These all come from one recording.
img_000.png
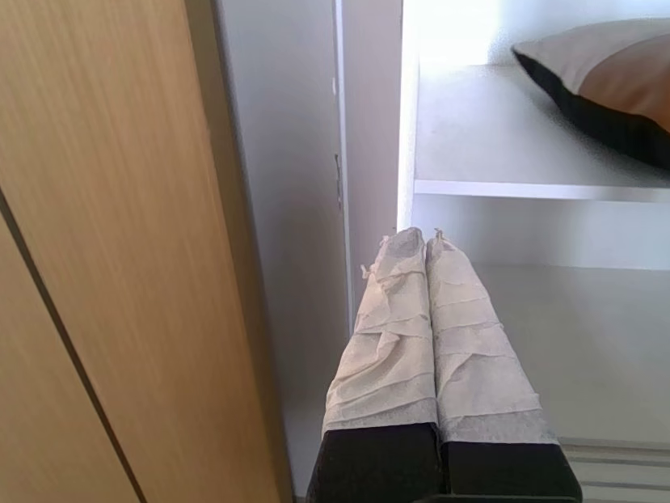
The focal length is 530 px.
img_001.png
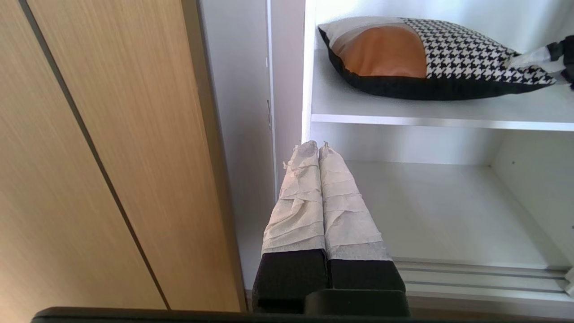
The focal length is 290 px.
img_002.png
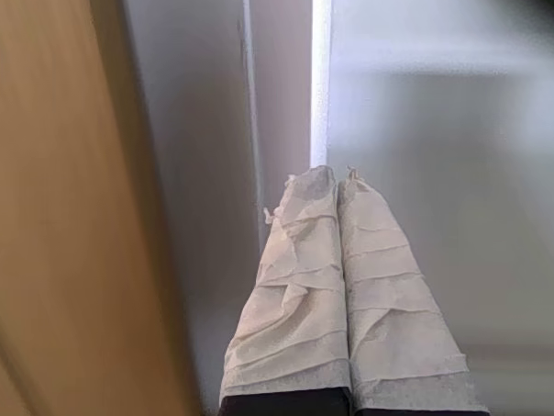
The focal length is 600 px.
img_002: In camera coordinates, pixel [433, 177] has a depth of 1.06 metres.
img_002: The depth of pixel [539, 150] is 1.12 metres.
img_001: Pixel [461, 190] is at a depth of 1.02 metres.
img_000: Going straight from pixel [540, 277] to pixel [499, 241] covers 0.11 metres.
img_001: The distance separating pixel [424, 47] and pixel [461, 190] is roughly 0.67 metres.
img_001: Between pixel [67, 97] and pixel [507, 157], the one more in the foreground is pixel [67, 97].
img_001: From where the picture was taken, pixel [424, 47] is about 0.53 metres away.
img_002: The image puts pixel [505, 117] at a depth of 1.09 metres.
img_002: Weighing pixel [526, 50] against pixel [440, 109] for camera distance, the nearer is pixel [526, 50].
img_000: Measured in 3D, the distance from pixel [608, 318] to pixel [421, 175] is 0.65 metres.
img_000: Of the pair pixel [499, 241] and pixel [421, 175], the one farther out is pixel [499, 241].
